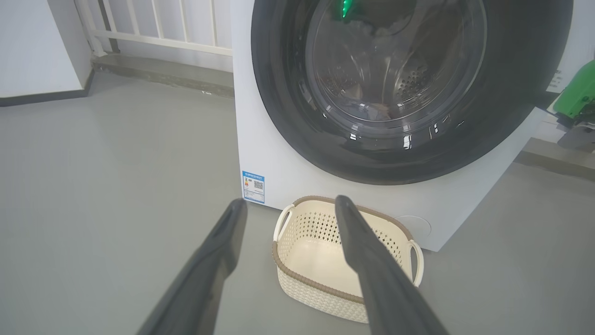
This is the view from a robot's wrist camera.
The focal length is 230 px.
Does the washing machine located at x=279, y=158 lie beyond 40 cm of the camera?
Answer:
yes
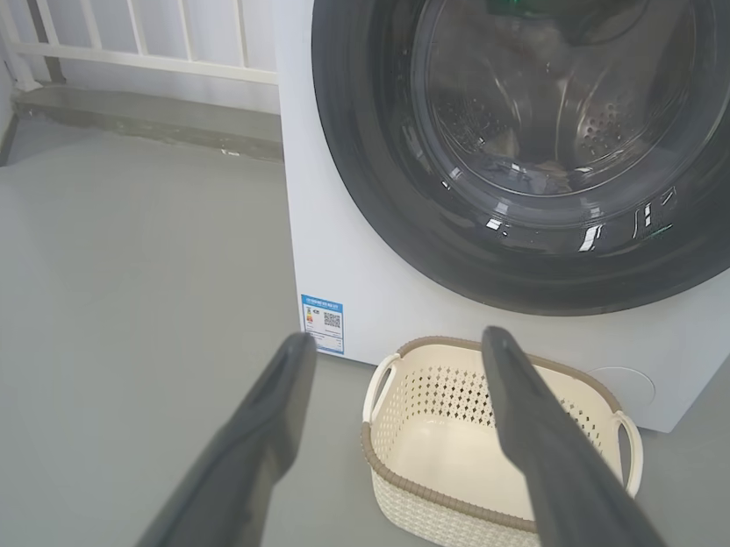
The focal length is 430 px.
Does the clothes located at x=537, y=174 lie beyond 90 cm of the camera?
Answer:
no
